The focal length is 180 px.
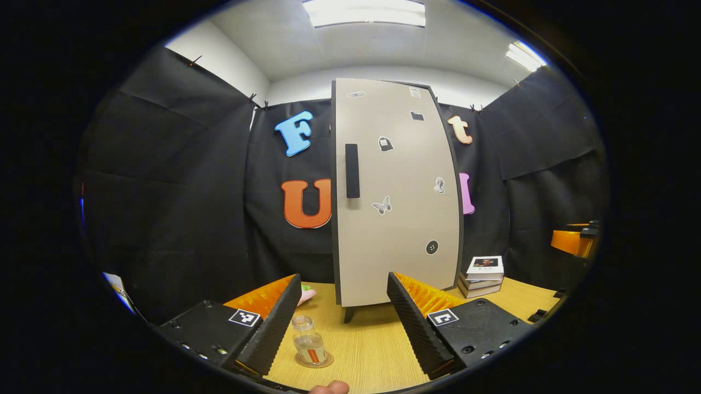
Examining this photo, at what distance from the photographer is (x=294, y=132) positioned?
1.003 m

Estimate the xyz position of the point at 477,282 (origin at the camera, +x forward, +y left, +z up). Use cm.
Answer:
(44.1, -47.1, -34.9)

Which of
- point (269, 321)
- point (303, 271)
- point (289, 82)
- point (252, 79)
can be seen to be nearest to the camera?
point (269, 321)

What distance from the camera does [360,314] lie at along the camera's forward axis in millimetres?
476

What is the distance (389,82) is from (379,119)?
0.226 metres

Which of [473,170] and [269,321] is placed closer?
[269,321]

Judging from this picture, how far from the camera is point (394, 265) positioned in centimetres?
38.9

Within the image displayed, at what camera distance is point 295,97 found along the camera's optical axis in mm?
1471

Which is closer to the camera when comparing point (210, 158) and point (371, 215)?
point (371, 215)

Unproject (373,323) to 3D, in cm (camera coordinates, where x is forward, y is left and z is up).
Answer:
(41.6, -7.6, -45.0)

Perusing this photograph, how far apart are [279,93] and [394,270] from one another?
2.077 m

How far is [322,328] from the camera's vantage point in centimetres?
39.6

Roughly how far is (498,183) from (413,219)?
3.138 ft

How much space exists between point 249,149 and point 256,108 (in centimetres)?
41.9

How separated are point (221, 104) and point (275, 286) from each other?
1.104 meters

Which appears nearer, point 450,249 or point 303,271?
point 450,249

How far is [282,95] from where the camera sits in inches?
58.92

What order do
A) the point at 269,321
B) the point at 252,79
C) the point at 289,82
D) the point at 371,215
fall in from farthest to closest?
the point at 289,82 > the point at 252,79 > the point at 371,215 > the point at 269,321

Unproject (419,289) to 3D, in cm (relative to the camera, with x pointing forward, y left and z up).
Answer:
(10.6, -5.2, -7.6)

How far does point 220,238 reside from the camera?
2.274 ft

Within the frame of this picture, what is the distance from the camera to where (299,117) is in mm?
1020

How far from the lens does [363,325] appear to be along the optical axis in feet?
1.338

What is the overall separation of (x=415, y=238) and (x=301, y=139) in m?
0.914
